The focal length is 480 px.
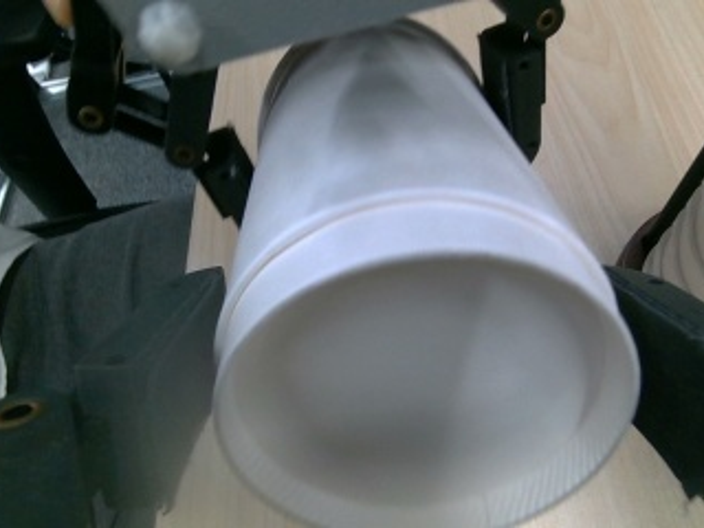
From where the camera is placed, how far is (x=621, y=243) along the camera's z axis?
23.3 cm

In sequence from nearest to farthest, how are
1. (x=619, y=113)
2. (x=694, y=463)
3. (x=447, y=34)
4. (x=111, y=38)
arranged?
(x=694, y=463), (x=111, y=38), (x=619, y=113), (x=447, y=34)

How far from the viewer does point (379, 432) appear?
7.8cm

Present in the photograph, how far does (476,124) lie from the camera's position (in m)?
0.094

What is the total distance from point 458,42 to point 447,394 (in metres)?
0.300

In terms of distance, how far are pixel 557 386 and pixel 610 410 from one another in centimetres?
1.1

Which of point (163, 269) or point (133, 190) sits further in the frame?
point (133, 190)

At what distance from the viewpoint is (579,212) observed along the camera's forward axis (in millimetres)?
244

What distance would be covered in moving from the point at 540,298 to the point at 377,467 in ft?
0.130

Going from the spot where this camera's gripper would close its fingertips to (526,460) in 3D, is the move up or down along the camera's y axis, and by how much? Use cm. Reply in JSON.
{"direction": "down", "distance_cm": 2.7}

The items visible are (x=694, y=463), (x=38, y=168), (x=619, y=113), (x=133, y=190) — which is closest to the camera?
(x=694, y=463)

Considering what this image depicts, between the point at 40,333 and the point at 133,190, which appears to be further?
the point at 133,190

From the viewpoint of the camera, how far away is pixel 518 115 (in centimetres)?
13.4

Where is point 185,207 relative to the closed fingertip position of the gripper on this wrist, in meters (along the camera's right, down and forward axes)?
(-0.139, -0.050, 0.259)

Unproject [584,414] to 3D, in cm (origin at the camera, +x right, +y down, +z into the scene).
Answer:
(3.9, 2.5, 7.9)

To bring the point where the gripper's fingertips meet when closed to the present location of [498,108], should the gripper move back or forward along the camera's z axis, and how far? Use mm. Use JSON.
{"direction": "forward", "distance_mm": 26}

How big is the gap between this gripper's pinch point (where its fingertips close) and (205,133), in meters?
0.062

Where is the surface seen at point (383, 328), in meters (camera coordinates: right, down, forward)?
(0.005, 0.009, 0.069)

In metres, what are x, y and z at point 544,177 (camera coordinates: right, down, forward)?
(0.105, -0.047, 0.257)

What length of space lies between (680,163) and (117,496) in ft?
0.947

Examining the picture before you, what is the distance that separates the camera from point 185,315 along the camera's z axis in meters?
0.078

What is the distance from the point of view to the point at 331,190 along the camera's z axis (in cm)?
7.6

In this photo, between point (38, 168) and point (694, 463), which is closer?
point (694, 463)

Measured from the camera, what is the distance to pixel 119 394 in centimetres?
6.4

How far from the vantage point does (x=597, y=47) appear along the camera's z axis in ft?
0.972

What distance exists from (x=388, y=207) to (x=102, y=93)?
78 millimetres
